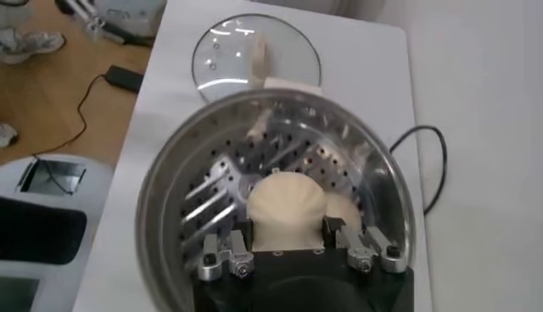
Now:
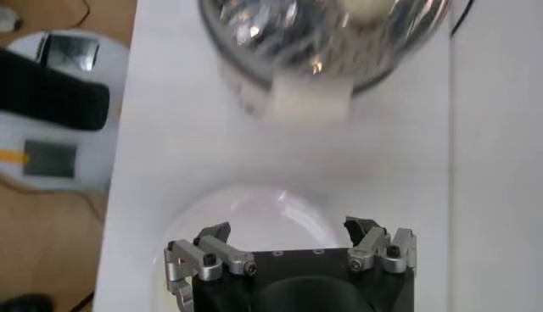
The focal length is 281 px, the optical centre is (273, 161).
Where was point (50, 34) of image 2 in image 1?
[38, 159]
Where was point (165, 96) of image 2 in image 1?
[125, 287]
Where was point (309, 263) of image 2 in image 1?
on the gripper
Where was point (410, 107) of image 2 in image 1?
hidden
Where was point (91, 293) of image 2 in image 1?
out of view
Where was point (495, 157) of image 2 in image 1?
out of view
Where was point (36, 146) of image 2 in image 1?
out of view
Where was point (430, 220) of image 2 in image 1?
out of view
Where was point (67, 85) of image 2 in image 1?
[42, 218]
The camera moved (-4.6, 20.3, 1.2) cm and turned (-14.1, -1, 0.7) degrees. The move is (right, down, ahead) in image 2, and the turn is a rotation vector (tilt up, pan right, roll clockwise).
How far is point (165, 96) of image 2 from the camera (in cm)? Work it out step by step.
Match in image 1: (125, 287)
Lens distortion: small
Without the rotation = (125, 287) rotated by (14.1, 1, -0.7) degrees = (143, 212)
Parallax in y = 212 − 96 = 116 px
Pixels from centre = 212 − 161 = 51 px
Depth = (focal length × move down − pixels from centre × move ahead) / parallax = (281 × 20.3 − 51 × 1.2) / 116 = (5704.3 − 61.2) / 116 = 5643.1 / 116 = 48.6 cm
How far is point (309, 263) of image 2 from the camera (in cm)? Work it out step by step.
Match in image 1: it moves with the camera, so can't triangulate
Estimated depth ≈ 15.4 cm
